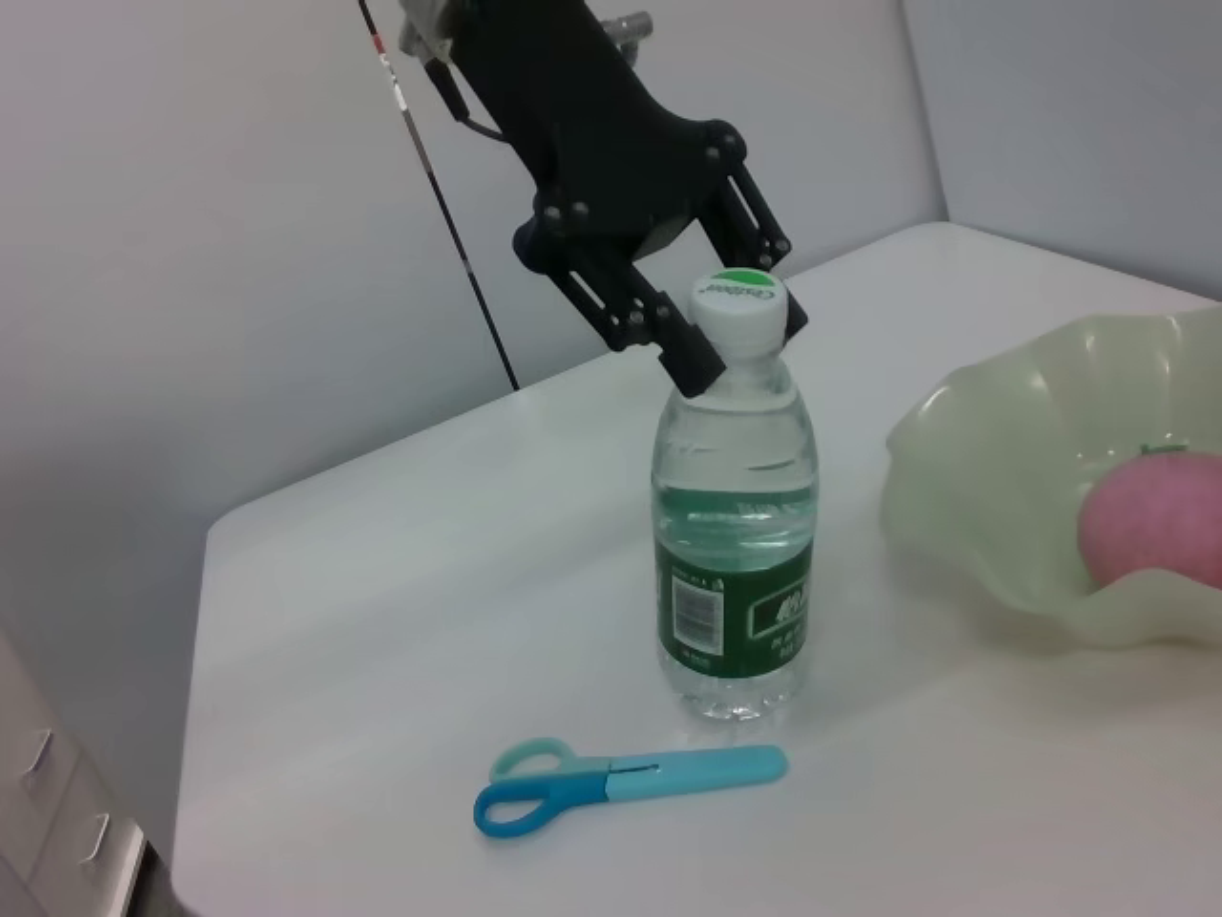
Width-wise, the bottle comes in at 57mm.
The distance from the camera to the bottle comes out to 393mm.
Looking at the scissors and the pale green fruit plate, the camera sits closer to the scissors.
